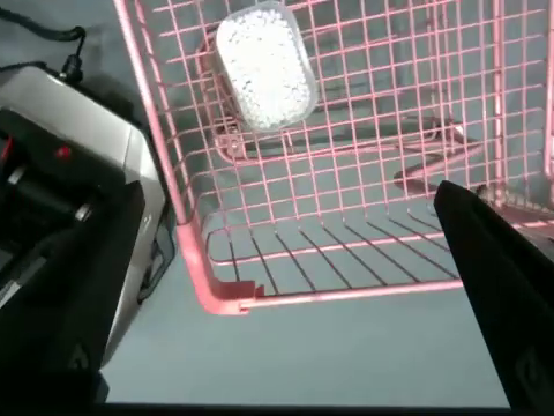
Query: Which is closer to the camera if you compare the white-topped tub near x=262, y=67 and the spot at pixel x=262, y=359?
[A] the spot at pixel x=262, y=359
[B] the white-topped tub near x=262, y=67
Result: B
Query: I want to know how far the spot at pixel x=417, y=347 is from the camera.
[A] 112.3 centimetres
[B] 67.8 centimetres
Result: A
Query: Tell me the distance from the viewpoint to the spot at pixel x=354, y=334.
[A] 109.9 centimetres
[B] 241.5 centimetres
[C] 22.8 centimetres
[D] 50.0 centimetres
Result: A
